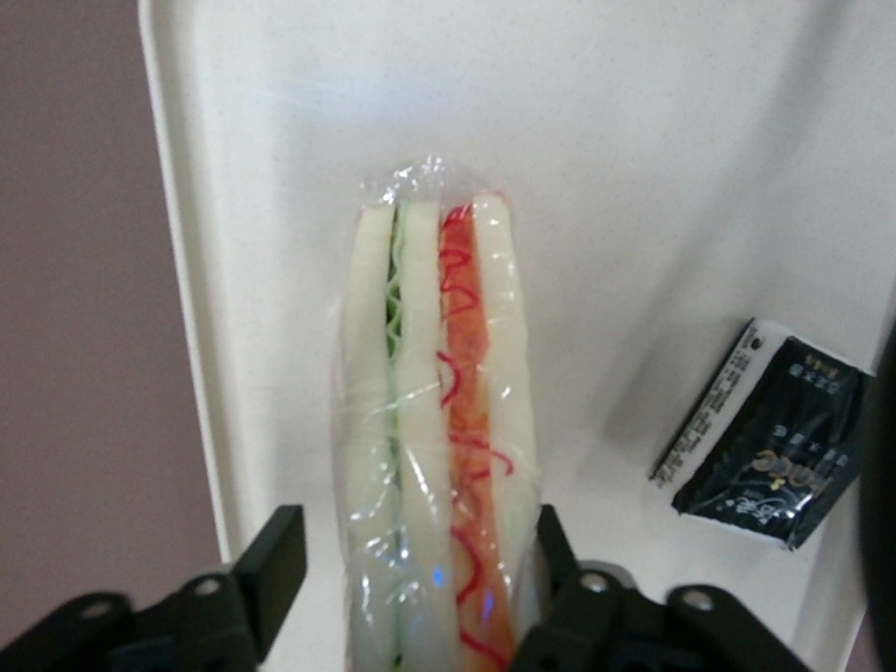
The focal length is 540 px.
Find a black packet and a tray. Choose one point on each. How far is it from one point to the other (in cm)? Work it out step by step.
Black packet: pixel (773, 420), depth ≈ 17.5 cm
Tray: pixel (692, 154), depth ≈ 17.4 cm
Difference in the image plane ≈ 9.1 cm
Depth difference = 17.5 − 17.4 = 0.1 cm
Distance = √(difference in the image plane² + depth difference²) = √(9.1² + 0.1²) = 9.1 cm
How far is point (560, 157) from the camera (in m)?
0.17
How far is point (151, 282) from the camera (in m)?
0.18
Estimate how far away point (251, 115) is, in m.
0.16
